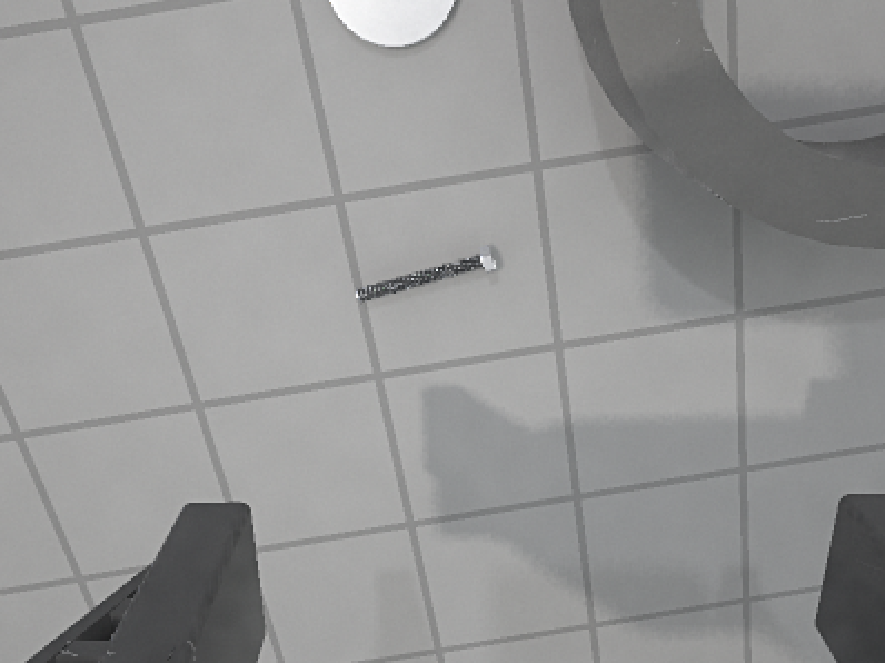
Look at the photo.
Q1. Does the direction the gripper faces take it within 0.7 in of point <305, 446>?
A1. No

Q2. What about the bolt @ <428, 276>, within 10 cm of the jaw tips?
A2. Yes

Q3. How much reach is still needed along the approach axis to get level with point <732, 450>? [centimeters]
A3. 6.7

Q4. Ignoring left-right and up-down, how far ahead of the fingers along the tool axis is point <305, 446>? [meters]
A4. 0.063

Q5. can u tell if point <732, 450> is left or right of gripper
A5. right

